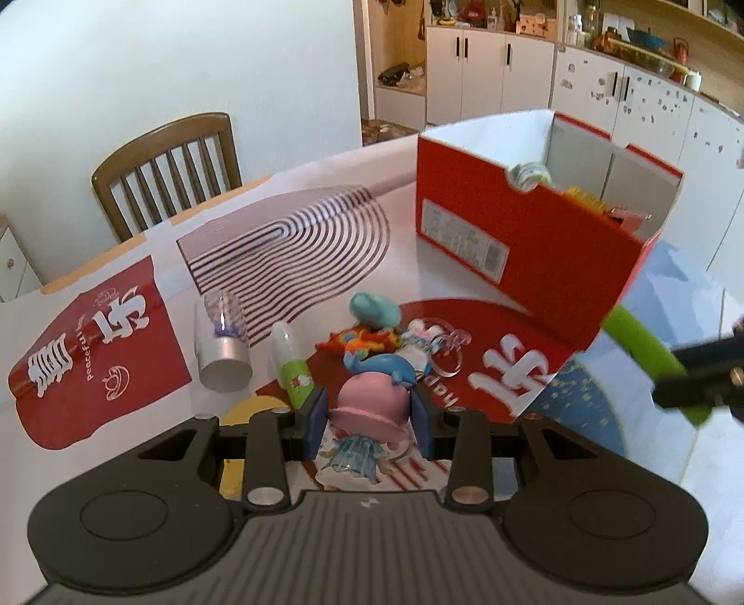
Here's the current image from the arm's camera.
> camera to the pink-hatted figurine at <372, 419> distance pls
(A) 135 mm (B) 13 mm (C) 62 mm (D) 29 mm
A
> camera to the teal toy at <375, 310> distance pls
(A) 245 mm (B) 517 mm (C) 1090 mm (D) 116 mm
A
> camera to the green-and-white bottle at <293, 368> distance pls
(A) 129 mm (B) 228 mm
B
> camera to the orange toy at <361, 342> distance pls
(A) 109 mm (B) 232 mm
B
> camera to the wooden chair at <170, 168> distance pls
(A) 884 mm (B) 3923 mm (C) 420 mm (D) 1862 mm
A
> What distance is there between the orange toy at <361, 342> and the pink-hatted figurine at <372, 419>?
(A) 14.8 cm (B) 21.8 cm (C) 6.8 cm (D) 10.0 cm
D
